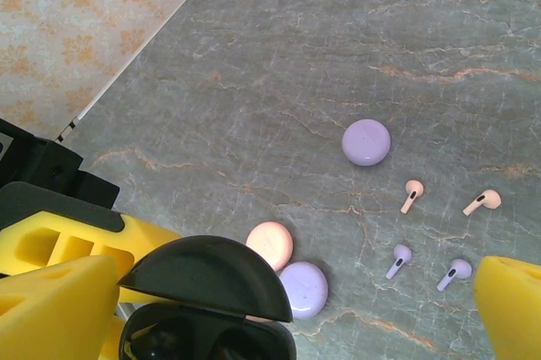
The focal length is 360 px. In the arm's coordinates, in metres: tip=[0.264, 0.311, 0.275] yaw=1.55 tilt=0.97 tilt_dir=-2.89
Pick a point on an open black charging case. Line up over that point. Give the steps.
Open black charging case: at (204, 301)
Going straight down, the gripper lands at: (404, 301)
Gap right in the image ≈ -0.019 m
Gap up in the image ≈ -0.007 m
Image right, in the arm's axes = (cos(yaw), sin(yaw)) = (cos(1.55), sin(1.55)) = (0.021, 1.000)
Image up, in the arm's axes = (-sin(yaw), cos(yaw)) = (-1.000, 0.021)
Move = gap right × image right + gap up × image up = -0.019 × (0.021, 1.000) + (-0.007) × (-1.000, 0.021) = (0.007, -0.019) m
New position = tip + move = (0.264, 0.311) + (0.007, -0.019) = (0.271, 0.292) m
Length of the move = √(0.007² + (-0.019)²) = 0.02025 m
Lined up before the move (within 0.02 m)? 0.02025 ≥ 0.02, so no
